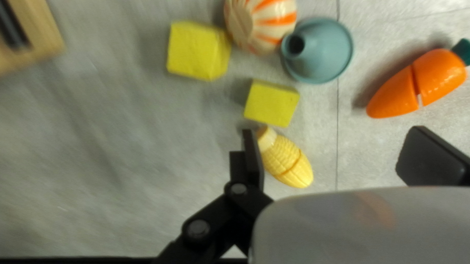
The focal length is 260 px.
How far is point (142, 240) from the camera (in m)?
0.387
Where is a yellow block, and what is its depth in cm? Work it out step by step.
Location: (199, 46)
Edge pixels: (169, 44), (229, 57)
Apparent span = √((229 − 169)² + (57 − 44)²) = 61 px
True span ≈ 5.1 cm
Depth = focal length × true span / apparent span = 260 × 5.1 / 61 = 21.7 cm
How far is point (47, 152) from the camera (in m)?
0.317
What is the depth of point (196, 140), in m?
0.283
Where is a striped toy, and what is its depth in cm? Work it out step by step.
Location: (260, 19)
Edge pixels: (227, 27), (294, 27)
Apparent span = 294 − 227 = 67 px
True span ≈ 4.6 cm
Depth = focal length × true span / apparent span = 260 × 4.6 / 67 = 17.9 cm
